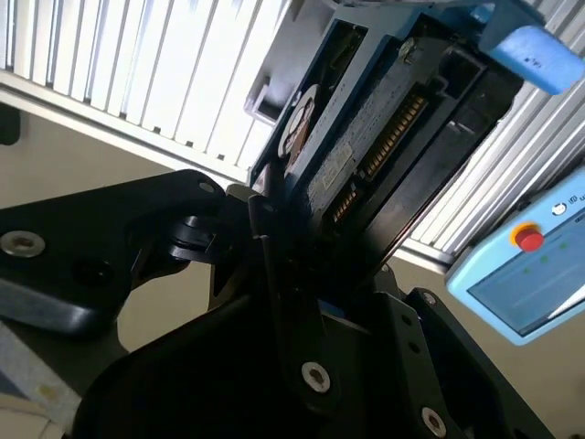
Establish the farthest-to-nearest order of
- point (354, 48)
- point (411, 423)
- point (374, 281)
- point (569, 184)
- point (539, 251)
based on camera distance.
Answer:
point (539, 251) > point (569, 184) > point (354, 48) > point (374, 281) > point (411, 423)

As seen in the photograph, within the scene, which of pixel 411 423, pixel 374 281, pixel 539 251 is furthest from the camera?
pixel 539 251

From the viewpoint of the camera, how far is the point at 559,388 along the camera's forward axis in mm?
2040

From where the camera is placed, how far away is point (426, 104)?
3.50 inches

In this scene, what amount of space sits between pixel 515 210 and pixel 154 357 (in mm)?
525

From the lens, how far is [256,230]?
10.0cm

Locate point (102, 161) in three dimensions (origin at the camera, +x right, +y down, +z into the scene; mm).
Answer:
(-677, -218, 1274)

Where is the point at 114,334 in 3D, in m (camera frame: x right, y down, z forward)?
(-0.033, 0.020, 0.066)

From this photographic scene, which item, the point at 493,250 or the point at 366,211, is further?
the point at 493,250

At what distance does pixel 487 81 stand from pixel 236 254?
7.8 centimetres

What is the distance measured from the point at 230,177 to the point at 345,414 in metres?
0.412

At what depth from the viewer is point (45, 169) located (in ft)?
4.251

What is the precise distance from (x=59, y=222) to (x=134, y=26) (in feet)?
1.234

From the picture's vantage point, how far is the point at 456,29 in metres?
0.088

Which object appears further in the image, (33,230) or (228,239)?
(228,239)

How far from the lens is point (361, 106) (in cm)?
11.3

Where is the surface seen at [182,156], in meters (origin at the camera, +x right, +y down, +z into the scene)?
(-0.137, -0.081, 0.443)

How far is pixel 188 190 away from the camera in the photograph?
0.325 feet

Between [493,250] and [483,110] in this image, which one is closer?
[483,110]

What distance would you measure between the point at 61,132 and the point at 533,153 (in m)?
1.355

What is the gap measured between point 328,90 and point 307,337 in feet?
0.354

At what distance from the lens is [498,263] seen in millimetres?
483

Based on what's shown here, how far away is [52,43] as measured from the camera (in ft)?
1.226
